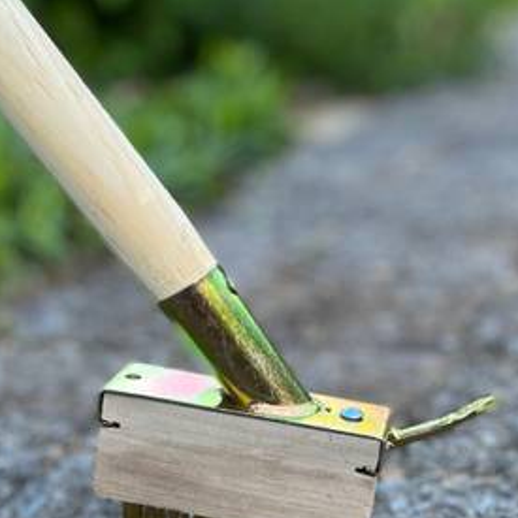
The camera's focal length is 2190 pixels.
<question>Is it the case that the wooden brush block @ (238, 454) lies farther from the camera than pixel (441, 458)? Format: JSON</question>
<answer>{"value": false}</answer>
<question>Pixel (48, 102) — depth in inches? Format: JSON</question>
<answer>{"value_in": 31.9}</answer>
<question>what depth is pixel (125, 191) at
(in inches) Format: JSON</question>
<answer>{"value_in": 32.3}</answer>
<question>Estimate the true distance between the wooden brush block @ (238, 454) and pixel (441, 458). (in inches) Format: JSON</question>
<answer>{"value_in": 8.4}</answer>
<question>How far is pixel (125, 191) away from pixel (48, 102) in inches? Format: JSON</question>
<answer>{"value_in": 1.7}</answer>
